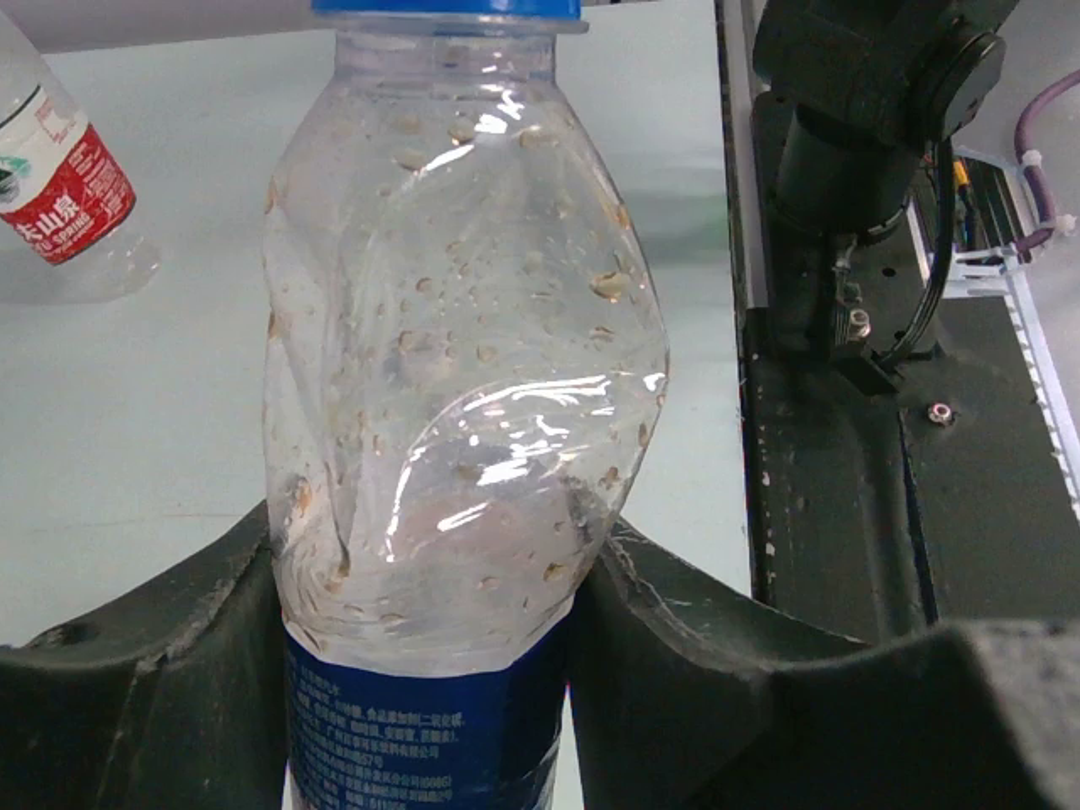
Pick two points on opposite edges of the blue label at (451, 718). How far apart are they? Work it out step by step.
Real size ≈ 3.9 cm
Endpoints: (289, 718), (559, 718)
Apparent size = 559 − 289 = 270 px
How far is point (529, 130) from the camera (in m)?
0.083
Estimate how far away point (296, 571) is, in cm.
9.0
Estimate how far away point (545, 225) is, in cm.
8.9
